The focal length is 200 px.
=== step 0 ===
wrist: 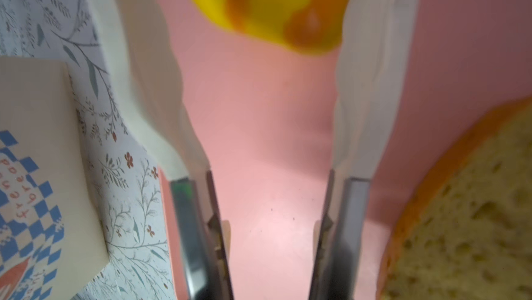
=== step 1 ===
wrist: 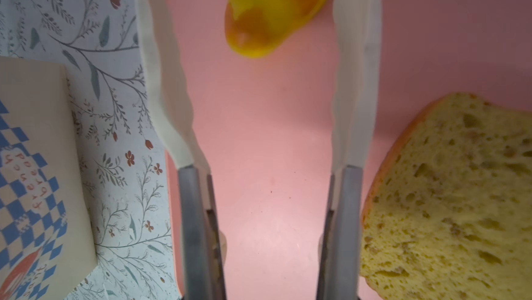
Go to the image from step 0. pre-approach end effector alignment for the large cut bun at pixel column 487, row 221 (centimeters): right: 7.2, up: 4.1
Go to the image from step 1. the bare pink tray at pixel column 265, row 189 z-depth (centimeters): 16.9
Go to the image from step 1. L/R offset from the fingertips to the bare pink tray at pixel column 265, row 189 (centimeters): left: 0.3
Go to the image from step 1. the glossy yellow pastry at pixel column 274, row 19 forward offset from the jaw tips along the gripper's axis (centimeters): 6.7
